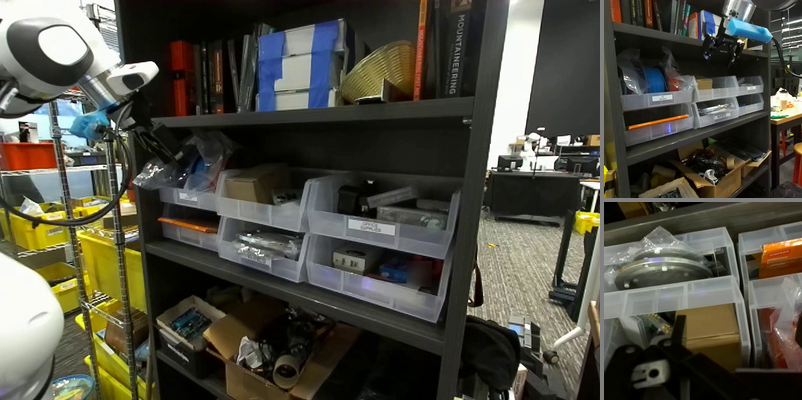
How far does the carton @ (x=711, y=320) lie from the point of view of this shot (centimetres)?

31.5

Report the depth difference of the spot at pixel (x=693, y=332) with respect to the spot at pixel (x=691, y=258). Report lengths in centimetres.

-5.6

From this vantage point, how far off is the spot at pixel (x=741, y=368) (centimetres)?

36.2

